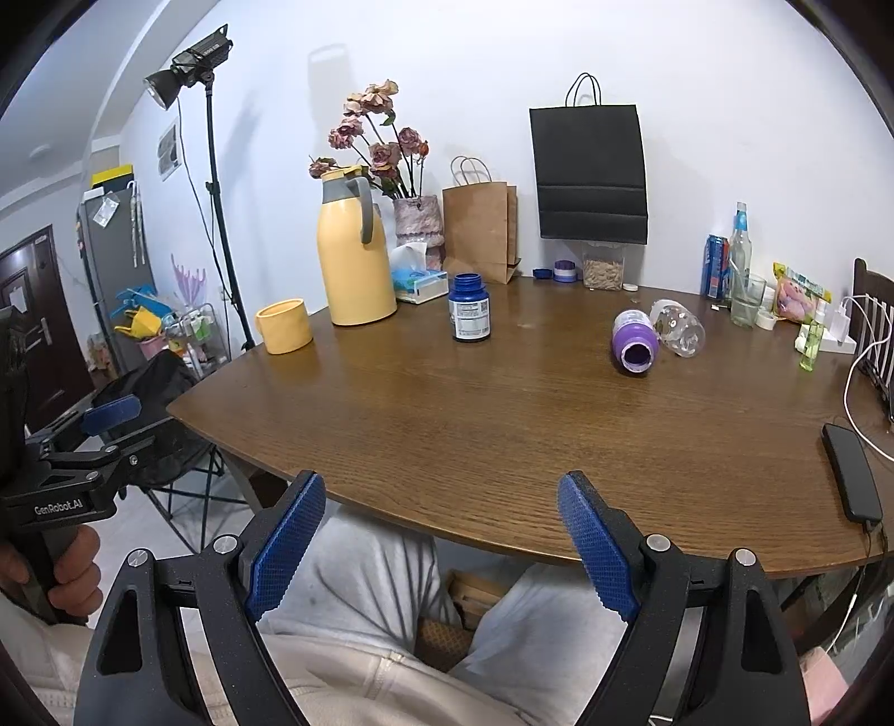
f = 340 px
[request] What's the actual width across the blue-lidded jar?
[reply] Around 6.0 cm.
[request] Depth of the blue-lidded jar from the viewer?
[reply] Around 49.4 cm.
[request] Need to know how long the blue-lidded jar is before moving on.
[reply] Around 10.3 cm.
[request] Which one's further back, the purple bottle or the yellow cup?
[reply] The yellow cup.
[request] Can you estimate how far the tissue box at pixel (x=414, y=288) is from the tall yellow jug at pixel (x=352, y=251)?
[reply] Around 17.4 cm.
